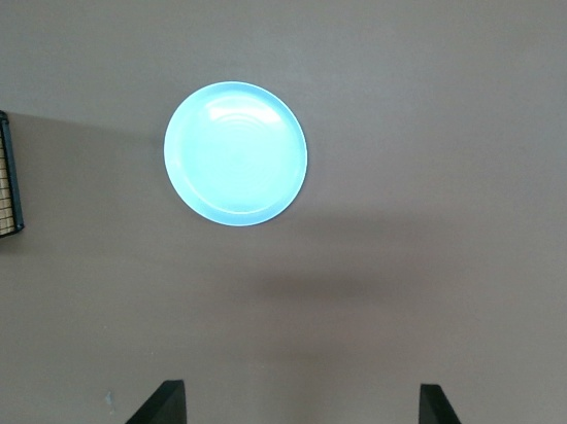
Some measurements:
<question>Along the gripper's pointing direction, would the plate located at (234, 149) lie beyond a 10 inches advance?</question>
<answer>yes</answer>
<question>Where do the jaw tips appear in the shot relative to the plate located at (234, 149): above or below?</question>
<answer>The jaw tips appear below the plate located at (234, 149) in the shot.</answer>
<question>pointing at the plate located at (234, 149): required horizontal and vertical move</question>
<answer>I'd say 4.6 inches to the left and 5.8 inches up.</answer>
